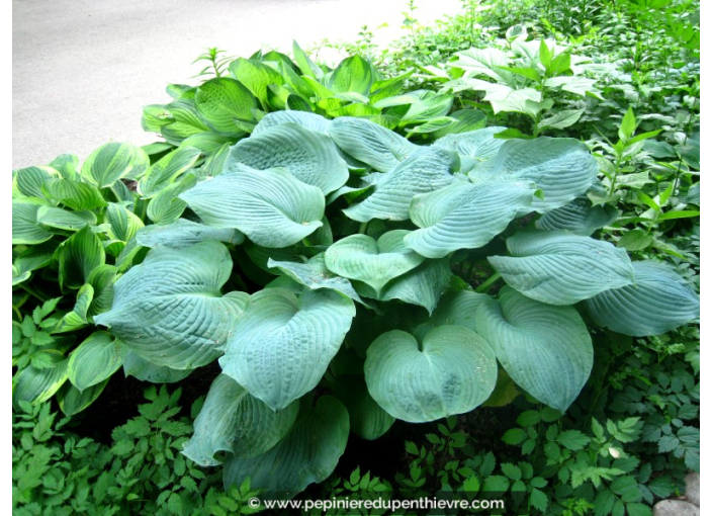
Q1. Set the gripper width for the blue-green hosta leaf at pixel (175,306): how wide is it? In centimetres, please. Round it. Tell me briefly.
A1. The blue-green hosta leaf at pixel (175,306) is roughly 24 cm across.

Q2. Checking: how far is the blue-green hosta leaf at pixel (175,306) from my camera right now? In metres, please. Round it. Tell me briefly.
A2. The blue-green hosta leaf at pixel (175,306) appears at a camera distance of 1.64 m.

